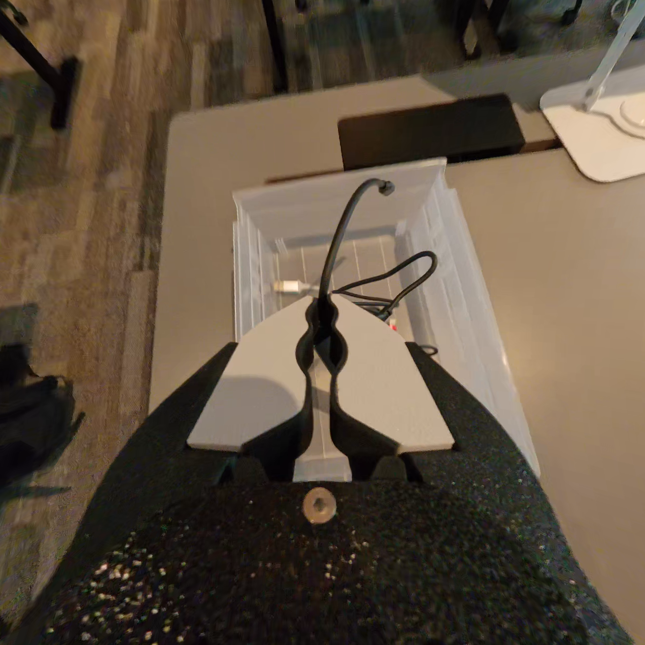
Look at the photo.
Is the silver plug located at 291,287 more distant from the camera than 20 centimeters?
Yep.
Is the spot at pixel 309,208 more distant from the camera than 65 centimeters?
Nope.
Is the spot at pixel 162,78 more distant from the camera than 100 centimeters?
Yep.
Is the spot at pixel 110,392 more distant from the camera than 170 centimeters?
Nope.
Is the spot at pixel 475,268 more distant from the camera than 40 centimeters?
Nope.
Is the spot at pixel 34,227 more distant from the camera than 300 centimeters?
Nope.
